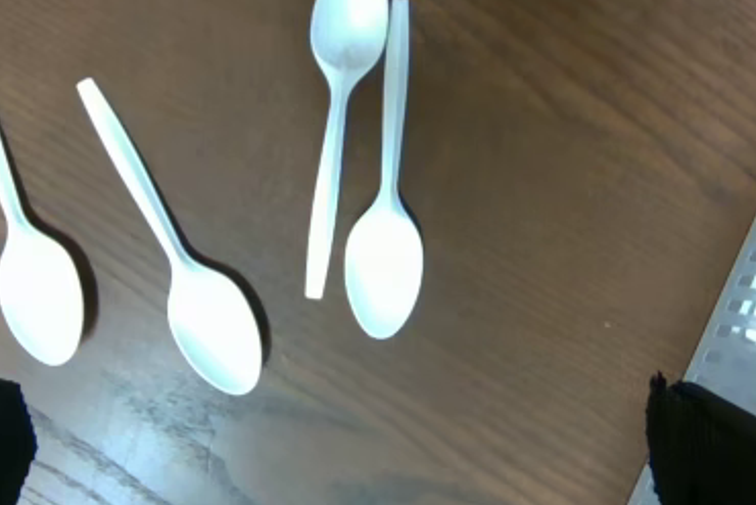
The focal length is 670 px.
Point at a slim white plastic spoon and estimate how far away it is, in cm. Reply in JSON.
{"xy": [383, 246], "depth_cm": 31.8}
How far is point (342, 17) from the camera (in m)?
0.32
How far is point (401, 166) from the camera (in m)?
0.33
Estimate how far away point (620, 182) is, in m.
0.34
